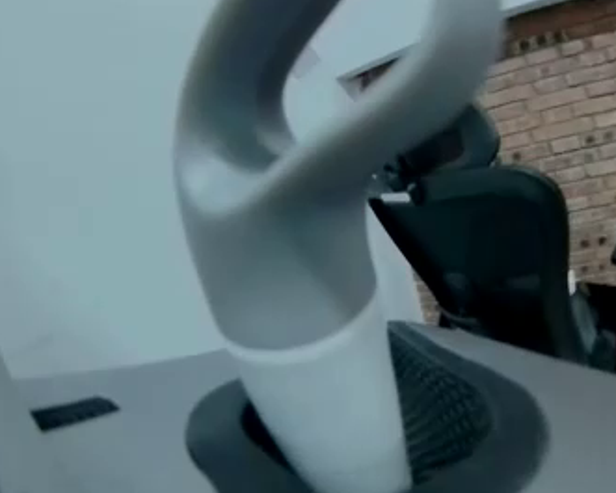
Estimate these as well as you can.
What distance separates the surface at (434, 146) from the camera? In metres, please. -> 0.371 metres
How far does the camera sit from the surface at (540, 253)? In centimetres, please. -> 30.8 centimetres
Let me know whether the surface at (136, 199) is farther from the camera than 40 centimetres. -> yes
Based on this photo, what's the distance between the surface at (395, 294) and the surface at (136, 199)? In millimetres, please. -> 1054 millimetres
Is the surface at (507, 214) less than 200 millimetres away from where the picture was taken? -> no
